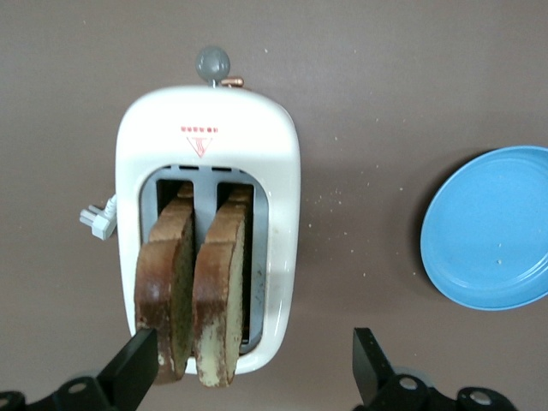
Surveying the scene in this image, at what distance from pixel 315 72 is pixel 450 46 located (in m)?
0.144

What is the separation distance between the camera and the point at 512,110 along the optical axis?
363mm

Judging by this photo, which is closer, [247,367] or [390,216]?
[247,367]

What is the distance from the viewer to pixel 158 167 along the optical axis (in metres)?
0.219

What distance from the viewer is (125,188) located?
0.224 m

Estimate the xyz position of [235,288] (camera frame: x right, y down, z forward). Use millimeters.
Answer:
(-26, 49, 203)

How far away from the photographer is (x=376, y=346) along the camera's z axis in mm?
131

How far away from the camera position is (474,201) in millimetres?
385

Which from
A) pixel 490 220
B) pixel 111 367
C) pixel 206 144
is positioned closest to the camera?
pixel 111 367

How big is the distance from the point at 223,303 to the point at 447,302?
361 mm

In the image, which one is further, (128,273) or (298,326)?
(298,326)

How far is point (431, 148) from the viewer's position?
0.374 meters

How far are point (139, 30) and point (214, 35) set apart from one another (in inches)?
3.09

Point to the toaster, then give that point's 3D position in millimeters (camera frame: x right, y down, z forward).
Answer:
(282, 153), at (4, -37, 220)

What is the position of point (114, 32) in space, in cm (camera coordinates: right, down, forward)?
(-17.0, -18.4, 34.4)

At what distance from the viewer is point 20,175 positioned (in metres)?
0.384

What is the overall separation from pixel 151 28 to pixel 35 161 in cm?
20.3

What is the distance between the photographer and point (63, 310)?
1.418ft
